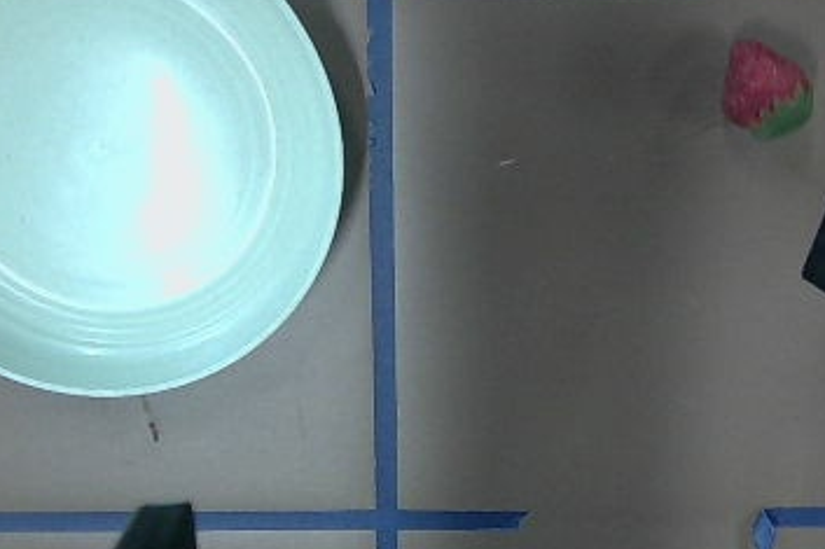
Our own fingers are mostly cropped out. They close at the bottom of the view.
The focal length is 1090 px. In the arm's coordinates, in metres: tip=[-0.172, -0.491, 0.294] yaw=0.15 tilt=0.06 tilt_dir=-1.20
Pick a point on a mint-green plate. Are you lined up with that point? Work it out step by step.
Mint-green plate: at (85, 139)
Where the gripper would land: (477, 166)
Offset right in the picture ≈ -0.156 m
Offset up in the picture ≈ 0.014 m
Picture right, in the arm's axes = (cos(yaw), sin(yaw)) = (cos(0.15), sin(0.15)) = (0.989, 0.149)
Picture up, in the arm's axes = (-sin(yaw), cos(yaw)) = (-0.149, 0.989)
Move = offset right × picture right + offset up × picture up = -0.156 × (0.989, 0.149) + 0.014 × (-0.149, 0.989) = (-0.156, -0.009) m
Goal = tip + move = (-0.172, -0.491) + (-0.156, -0.009) = (-0.328, -0.500) m
Length of the move = √((-0.156)² + (-0.009)²) = 0.156 m
Lined up (within 0.02 m)? 0.156 ≥ 0.02, so no
